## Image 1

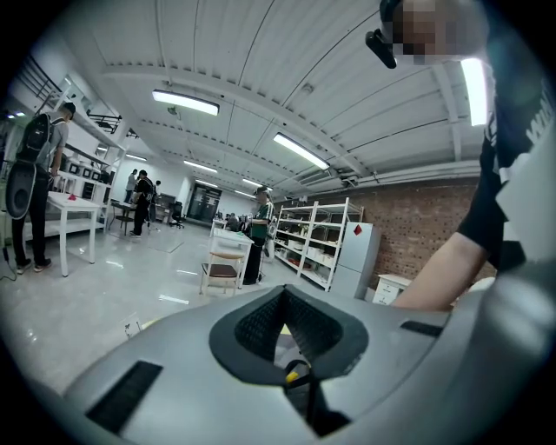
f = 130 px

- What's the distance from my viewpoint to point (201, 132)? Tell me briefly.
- Maybe 2.70 m.
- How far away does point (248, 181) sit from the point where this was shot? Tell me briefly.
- 4.74 m, roughly.
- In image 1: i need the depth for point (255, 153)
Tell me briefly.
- 3.39 m, roughly.
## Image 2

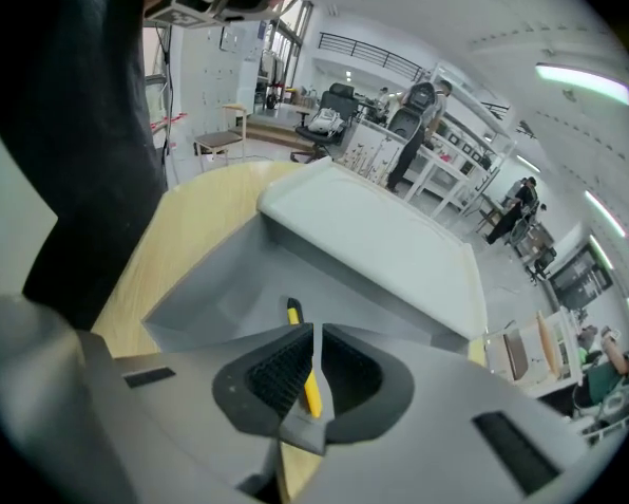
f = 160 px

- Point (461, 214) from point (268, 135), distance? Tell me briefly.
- They're about 4.05 m apart.
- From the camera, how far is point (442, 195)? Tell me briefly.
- About 2.54 m.
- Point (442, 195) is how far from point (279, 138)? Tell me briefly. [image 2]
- Roughly 3.21 m.
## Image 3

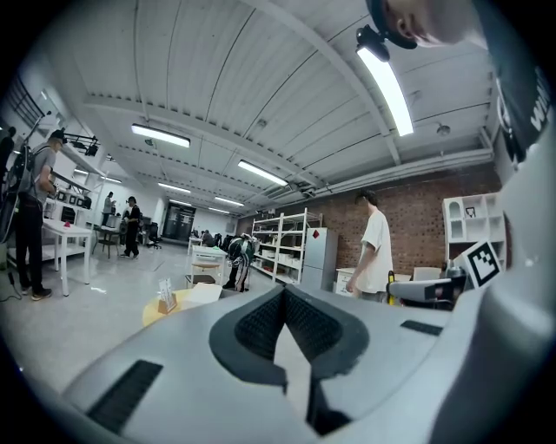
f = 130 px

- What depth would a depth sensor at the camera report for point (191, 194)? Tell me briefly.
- I'd estimate 4.82 m.
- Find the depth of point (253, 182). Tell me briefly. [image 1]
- The depth is 4.78 m.
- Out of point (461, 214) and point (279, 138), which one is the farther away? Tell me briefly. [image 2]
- Point (461, 214), by depth.
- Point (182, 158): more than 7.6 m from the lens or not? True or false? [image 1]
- false
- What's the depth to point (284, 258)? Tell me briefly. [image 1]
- Approximately 4.04 m.
